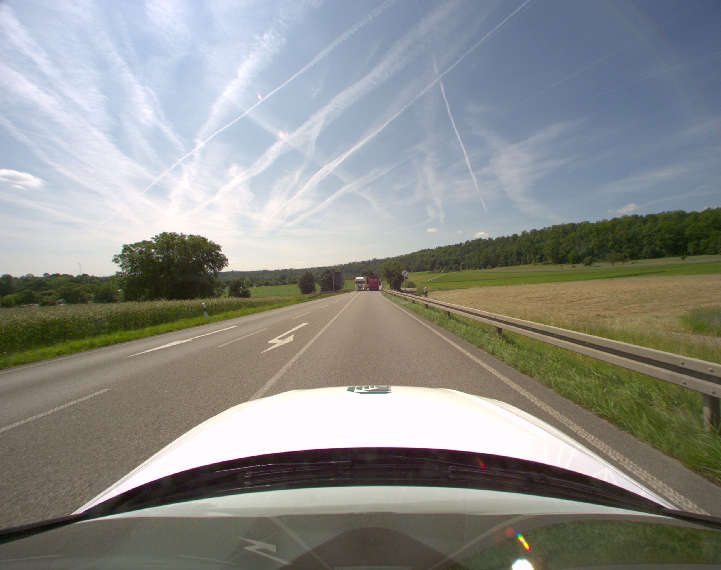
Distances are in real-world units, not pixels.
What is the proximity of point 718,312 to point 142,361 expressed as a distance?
2508cm

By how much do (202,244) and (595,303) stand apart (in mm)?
66135

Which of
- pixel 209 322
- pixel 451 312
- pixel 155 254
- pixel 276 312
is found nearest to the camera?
pixel 451 312

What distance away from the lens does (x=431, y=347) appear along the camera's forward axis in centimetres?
634

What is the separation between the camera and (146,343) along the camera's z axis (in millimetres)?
8184

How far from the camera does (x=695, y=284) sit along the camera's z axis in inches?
1881

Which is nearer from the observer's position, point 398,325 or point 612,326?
point 398,325

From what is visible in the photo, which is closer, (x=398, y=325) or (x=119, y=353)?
(x=119, y=353)

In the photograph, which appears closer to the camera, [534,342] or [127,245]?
[534,342]

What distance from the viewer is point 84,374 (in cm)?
517

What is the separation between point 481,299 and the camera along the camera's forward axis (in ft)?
187

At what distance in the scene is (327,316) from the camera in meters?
13.5

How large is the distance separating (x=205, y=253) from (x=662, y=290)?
7989 centimetres

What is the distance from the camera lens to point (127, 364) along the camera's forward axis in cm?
583

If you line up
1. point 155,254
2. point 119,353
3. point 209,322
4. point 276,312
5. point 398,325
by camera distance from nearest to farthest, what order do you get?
1. point 119,353
2. point 398,325
3. point 209,322
4. point 276,312
5. point 155,254

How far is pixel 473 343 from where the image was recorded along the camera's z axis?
21.6 feet

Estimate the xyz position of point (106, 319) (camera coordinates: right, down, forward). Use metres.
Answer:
(-10.23, 1.40, 10.64)

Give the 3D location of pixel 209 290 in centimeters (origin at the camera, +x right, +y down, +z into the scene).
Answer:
(-3107, 140, 5387)

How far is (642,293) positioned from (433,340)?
168ft

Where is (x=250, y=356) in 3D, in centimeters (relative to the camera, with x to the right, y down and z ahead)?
(-254, 158, 593)

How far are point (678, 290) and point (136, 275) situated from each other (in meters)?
93.5

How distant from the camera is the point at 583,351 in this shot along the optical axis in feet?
12.6

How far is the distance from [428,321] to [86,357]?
34.1 ft
